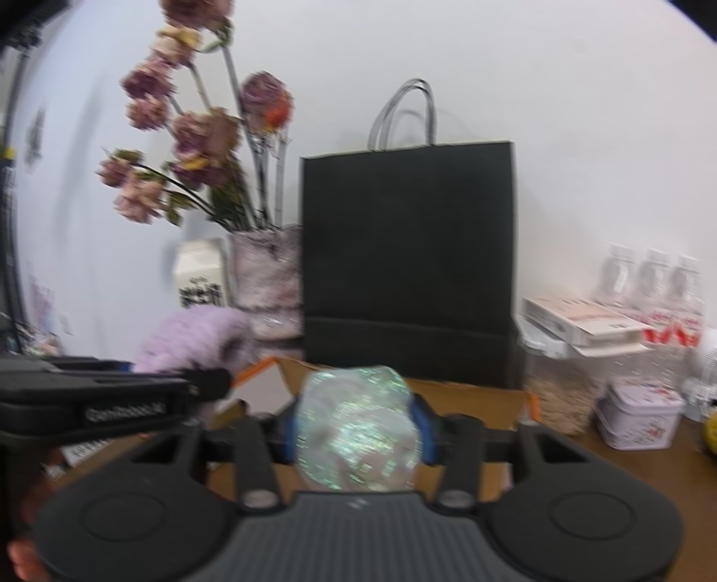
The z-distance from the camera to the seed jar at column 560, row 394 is 32.0 centimeters.
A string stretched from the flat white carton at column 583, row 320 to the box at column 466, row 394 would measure 14.7 centimeters.
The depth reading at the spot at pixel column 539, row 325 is 35.0 centimeters.
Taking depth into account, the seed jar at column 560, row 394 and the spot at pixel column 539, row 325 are 8.5 centimeters apart.
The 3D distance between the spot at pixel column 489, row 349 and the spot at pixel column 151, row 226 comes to 74.0 centimeters.
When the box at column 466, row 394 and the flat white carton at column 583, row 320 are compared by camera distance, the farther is the box.
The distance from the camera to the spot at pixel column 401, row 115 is 40.2 centimeters.
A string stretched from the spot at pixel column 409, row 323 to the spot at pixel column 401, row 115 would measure 29.5 centimeters.
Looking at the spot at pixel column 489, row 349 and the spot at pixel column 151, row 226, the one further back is the spot at pixel column 151, row 226.
